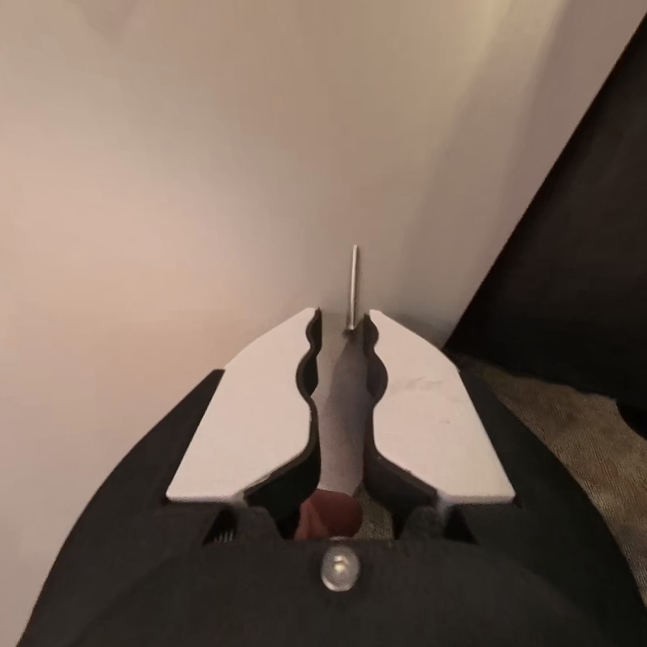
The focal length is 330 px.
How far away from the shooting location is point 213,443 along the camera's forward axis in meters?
0.073

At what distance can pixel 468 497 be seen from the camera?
5.9 centimetres

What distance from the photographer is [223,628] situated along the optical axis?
0.136 ft

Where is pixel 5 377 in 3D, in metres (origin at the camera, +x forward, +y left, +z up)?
(0.180, 0.165, -0.029)

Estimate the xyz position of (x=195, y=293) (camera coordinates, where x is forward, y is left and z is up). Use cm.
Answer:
(15.6, 5.9, 1.3)

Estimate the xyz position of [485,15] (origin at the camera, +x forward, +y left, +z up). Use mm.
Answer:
(122, -60, 111)

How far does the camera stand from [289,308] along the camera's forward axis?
15.1 cm

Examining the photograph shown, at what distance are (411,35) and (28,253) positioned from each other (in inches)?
7.56

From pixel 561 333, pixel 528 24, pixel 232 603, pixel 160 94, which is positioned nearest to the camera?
pixel 232 603

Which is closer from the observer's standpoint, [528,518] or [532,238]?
[528,518]

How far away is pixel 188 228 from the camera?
0.152 metres

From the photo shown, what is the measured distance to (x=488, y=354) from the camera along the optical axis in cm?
19.7

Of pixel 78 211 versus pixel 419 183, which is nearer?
pixel 419 183

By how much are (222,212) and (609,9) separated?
160mm

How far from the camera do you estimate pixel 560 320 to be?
0.533 ft

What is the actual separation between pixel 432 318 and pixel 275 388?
83 millimetres

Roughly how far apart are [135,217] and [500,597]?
178 mm

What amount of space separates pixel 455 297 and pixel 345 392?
0.066 metres

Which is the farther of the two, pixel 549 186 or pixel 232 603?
pixel 549 186

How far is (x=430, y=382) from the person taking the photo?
88 millimetres

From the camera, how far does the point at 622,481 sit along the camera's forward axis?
78.6 centimetres

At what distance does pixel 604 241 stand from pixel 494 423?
0.128 m

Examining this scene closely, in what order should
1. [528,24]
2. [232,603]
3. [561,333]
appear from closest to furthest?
[232,603], [528,24], [561,333]
